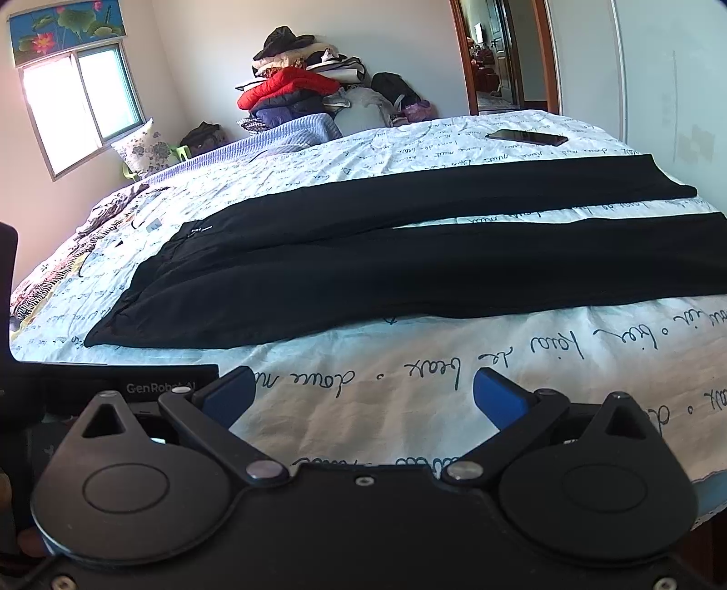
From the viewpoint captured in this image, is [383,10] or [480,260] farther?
[383,10]

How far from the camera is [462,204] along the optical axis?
345mm

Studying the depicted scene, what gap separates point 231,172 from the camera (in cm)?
83.2

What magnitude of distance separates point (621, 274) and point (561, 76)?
1540 millimetres

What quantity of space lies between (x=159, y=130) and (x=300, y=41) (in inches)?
62.33

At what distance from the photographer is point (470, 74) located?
208.5 cm

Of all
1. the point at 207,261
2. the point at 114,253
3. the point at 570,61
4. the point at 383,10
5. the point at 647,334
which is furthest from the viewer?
the point at 383,10

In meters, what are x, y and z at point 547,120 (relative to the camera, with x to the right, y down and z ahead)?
(0.403, -0.397, 0.603)

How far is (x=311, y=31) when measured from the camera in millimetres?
2018

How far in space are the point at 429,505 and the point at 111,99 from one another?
3.450 m

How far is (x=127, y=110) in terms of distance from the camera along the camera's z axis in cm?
211.8

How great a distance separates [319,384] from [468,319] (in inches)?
4.32

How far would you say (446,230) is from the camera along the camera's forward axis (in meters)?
0.315

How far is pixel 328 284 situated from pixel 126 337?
0.233 metres

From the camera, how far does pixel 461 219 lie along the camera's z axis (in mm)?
337

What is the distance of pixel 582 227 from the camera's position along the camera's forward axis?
0.878ft

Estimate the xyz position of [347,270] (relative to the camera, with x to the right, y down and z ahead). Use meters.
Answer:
(-0.017, -0.023, 0.286)

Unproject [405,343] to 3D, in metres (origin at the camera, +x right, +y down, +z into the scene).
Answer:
(0.024, 0.030, 0.219)

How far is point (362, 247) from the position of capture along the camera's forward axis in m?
0.325

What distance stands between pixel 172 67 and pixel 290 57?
1.522 metres

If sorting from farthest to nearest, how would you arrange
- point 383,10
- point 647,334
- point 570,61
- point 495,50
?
point 495,50 > point 383,10 > point 570,61 > point 647,334

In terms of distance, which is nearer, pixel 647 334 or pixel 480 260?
pixel 647 334

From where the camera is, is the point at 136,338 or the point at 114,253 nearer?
the point at 136,338
